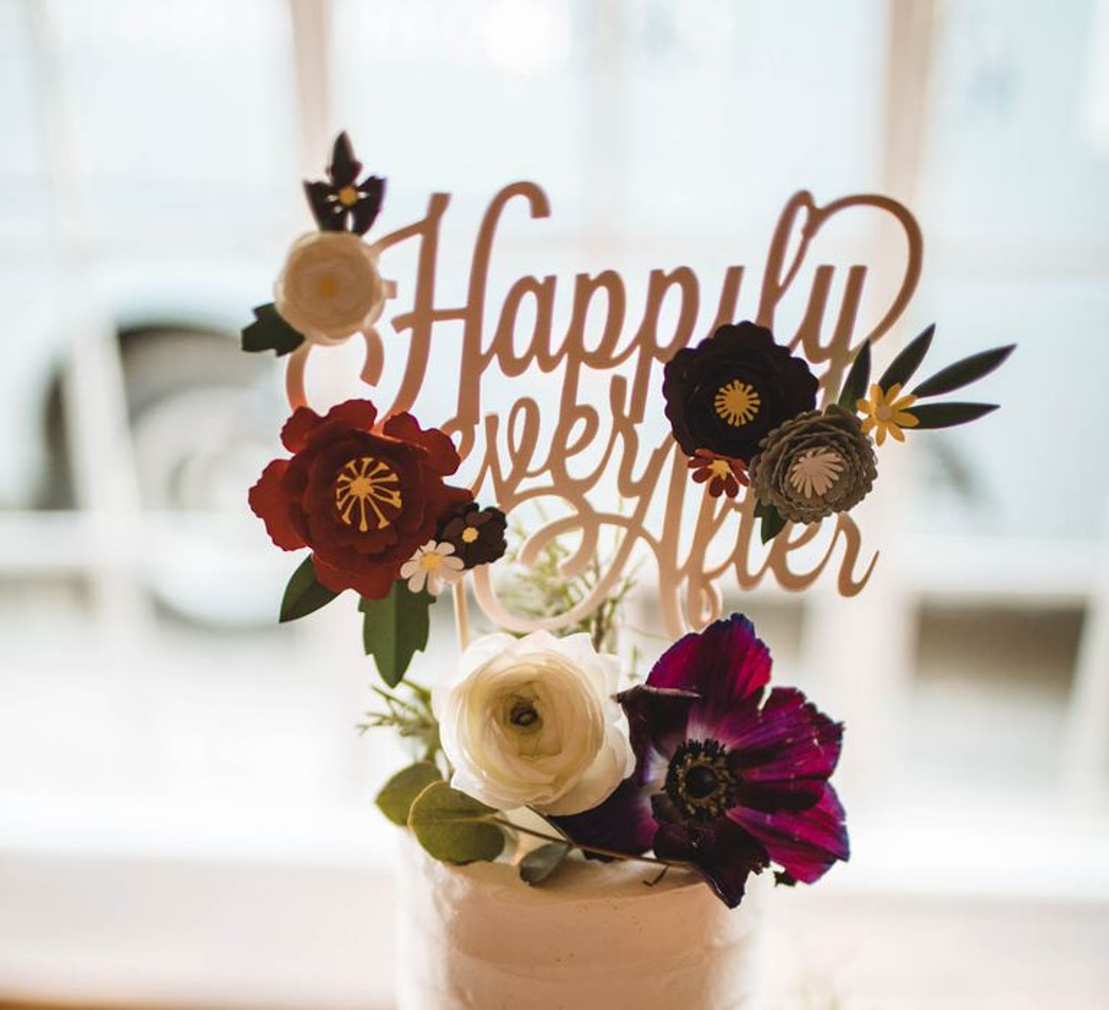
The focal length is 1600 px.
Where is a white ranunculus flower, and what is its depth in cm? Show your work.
Pixel: (535, 723)
Edges: (441, 683), (633, 768)
Span in pixels = √((633 − 441)² + (768 − 683)²) = 210 px
Actual span ≈ 5.7 cm
Depth = focal length × actual span / span in pixels = 1600 × 5.7 / 210 = 43.4 cm
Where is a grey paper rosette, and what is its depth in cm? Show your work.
Pixel: (815, 465)
Edges: (755, 492), (870, 440)
Span in pixels = √((870 − 755)² + (492 − 440)²) = 126 px
Actual span ≈ 3.4 cm
Depth = focal length × actual span / span in pixels = 1600 × 3.4 / 126 = 43.2 cm
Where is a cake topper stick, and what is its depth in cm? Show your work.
Pixel: (461, 613)
Edges: (459, 579), (462, 651)
Span in pixels = √((462 − 459)² + (651 − 579)²) = 72 px
Actual span ≈ 2.2 cm
Depth = focal length × actual span / span in pixels = 1600 × 2.2 / 72 = 48.9 cm
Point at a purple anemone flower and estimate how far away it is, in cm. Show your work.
Pixel: (725, 769)
Edges: (679, 639), (760, 870)
Span in pixels = √((760 − 679)² + (870 − 639)²) = 245 px
Actual span ≈ 6.8 cm
Depth = focal length × actual span / span in pixels = 1600 × 6.8 / 245 = 44.4 cm
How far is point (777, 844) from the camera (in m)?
0.446
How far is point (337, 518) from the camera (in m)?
0.437
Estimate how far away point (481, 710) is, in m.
0.434
